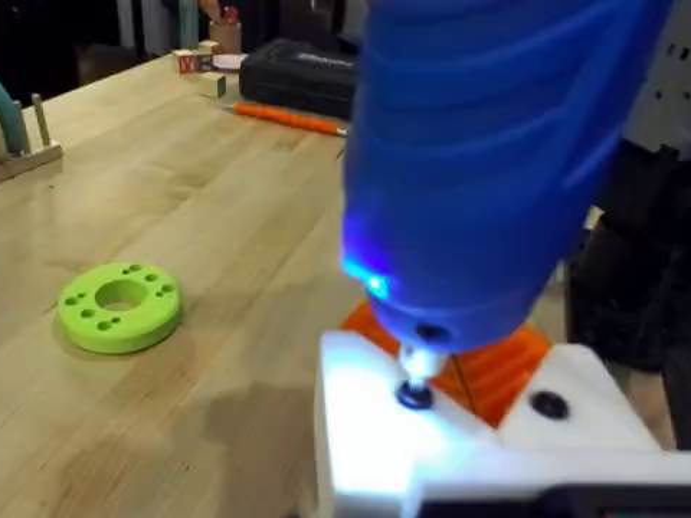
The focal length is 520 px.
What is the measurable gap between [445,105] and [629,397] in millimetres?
382

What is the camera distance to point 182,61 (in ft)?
2.863

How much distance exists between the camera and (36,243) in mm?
446

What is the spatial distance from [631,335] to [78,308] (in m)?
0.418

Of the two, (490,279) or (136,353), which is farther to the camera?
(136,353)

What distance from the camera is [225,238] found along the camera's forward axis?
494 millimetres

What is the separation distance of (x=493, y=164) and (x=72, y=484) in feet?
0.952

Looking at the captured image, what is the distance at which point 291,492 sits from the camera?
0.298m

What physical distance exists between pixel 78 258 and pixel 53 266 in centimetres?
2.1

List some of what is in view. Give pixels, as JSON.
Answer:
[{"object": "screw", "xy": [415, 392]}]

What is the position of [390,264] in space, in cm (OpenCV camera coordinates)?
(0.9, 0.1, 11.3)

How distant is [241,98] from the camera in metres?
0.811

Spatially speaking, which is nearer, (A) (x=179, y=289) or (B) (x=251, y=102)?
(A) (x=179, y=289)

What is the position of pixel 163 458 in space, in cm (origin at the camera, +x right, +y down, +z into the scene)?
(-10.8, 11.8, 30.0)

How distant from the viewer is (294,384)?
36.3 centimetres

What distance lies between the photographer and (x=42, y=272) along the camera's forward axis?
41.5cm

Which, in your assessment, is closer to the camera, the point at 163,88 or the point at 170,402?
the point at 170,402

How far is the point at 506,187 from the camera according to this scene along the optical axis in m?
0.103
